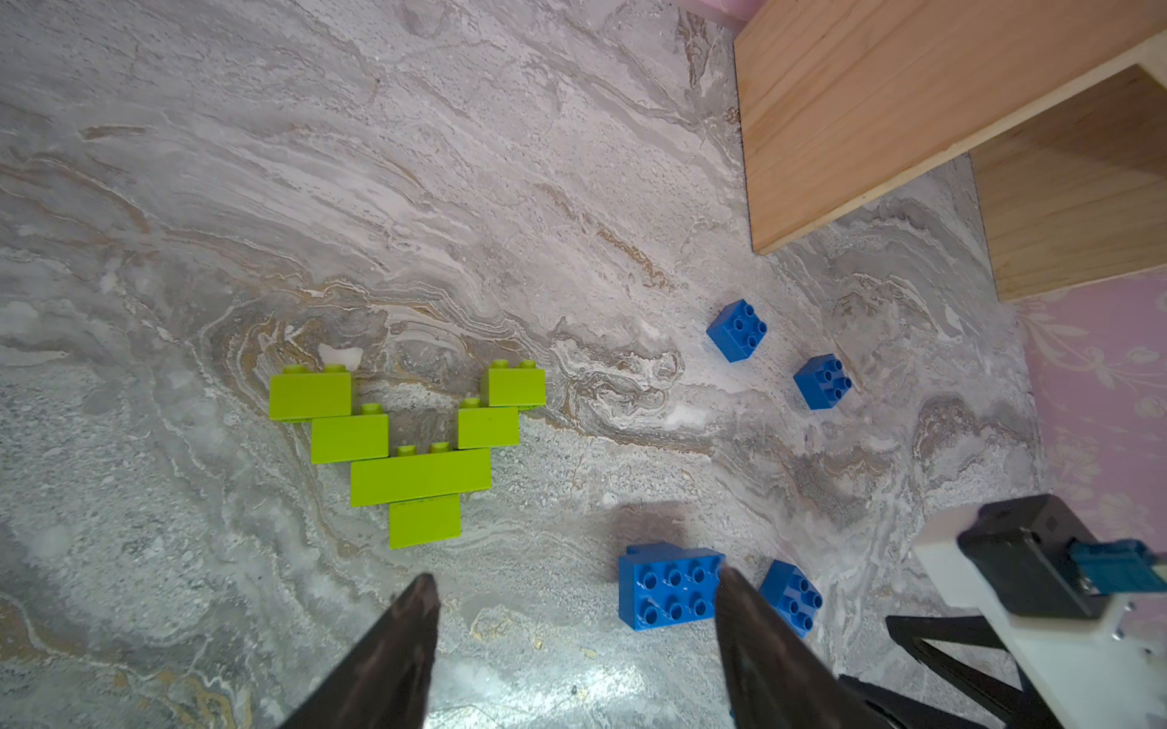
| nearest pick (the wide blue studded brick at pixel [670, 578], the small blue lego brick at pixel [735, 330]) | The wide blue studded brick |
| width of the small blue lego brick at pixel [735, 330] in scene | 4cm |
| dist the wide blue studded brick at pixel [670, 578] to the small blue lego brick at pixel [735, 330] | 17cm |
